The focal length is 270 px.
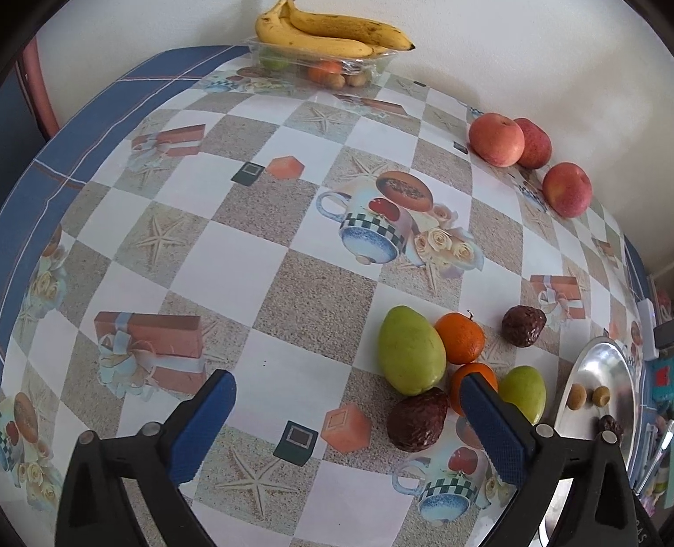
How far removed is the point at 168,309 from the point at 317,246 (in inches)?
4.46

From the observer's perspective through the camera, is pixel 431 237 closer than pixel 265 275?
No

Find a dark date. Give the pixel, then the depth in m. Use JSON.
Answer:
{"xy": [418, 419], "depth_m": 0.122}

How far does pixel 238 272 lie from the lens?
17.3cm

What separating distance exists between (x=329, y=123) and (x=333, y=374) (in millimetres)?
237

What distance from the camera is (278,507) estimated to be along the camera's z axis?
4.45 inches

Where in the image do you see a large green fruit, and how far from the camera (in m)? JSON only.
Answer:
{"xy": [410, 349], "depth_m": 0.135}

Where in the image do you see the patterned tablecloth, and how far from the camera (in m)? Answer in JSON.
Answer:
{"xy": [271, 269], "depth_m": 0.178}

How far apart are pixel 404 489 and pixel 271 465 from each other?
8.6cm

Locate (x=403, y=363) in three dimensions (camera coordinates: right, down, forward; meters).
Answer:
(0.035, 0.047, 0.134)

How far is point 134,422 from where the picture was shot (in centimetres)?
11.7

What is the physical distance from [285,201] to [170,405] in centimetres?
16.7

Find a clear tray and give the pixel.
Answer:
(312, 62)

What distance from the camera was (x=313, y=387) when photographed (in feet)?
0.49

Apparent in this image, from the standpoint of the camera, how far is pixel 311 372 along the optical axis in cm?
15.4

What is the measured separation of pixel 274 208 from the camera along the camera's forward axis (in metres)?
0.20

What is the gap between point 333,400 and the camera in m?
0.15

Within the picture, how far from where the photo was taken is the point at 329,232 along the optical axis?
19.7cm

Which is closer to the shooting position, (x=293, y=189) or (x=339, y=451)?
(x=339, y=451)

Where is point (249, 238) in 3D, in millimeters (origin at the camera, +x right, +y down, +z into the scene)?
(-63, -25, 185)

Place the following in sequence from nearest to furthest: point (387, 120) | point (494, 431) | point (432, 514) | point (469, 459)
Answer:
1. point (494, 431)
2. point (432, 514)
3. point (469, 459)
4. point (387, 120)
